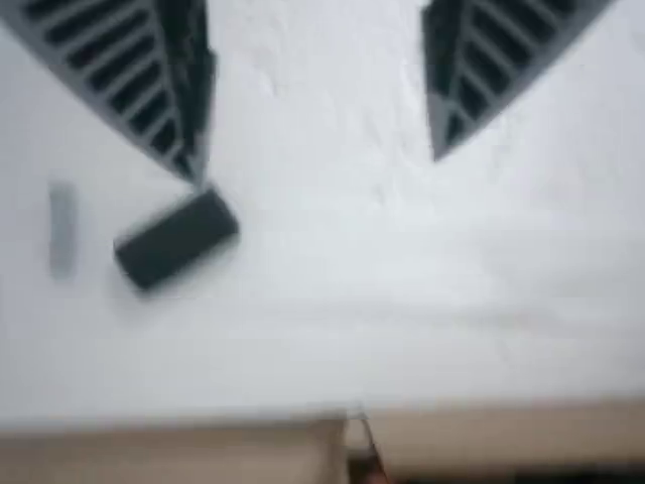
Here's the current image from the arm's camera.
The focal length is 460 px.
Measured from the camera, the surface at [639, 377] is 23.8 centimetres away.
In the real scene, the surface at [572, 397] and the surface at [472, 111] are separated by 24.1 centimetres, point to point.
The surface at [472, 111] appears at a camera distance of 6.2 centimetres.
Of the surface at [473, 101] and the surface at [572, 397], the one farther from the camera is the surface at [572, 397].
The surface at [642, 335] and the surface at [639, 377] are 2.2 centimetres apart.
